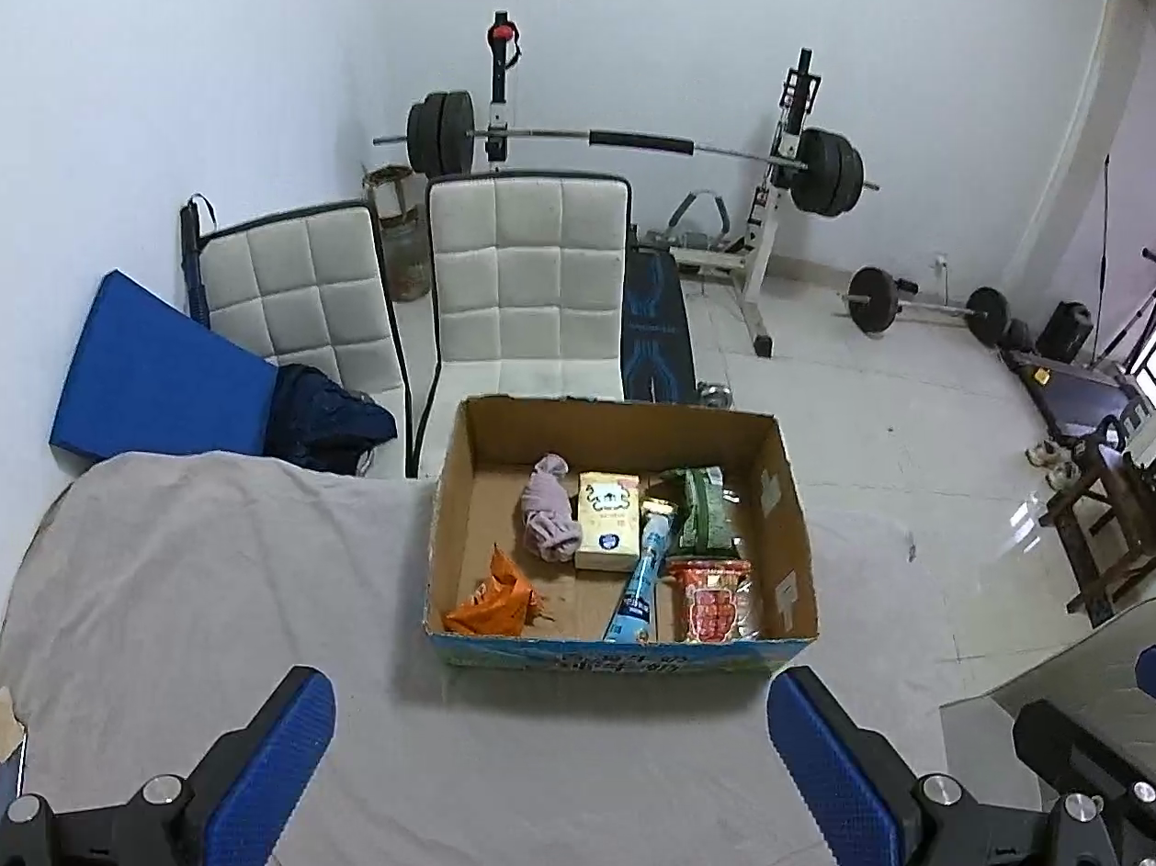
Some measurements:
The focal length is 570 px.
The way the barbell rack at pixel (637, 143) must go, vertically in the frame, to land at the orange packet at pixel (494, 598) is down.
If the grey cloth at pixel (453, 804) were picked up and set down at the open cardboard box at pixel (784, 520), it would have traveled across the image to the right.
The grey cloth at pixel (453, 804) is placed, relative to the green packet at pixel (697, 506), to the left in this shot.
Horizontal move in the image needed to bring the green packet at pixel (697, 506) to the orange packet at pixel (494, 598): left.
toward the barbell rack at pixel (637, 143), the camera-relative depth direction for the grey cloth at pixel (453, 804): farther
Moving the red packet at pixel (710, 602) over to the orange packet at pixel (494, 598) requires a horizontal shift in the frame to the left.
